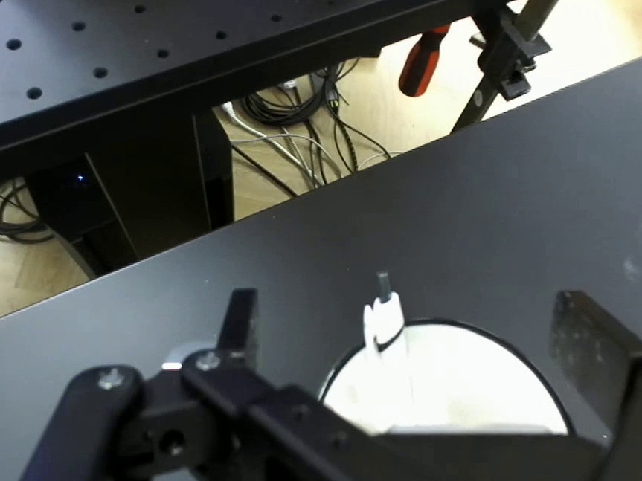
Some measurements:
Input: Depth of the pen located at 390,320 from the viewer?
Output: Roughly 188 millimeters from the viewpoint.
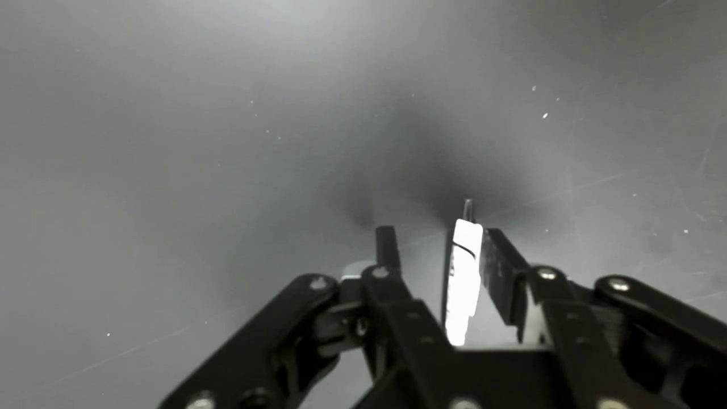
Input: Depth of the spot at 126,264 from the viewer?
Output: Roughly 207 millimeters from the viewpoint.
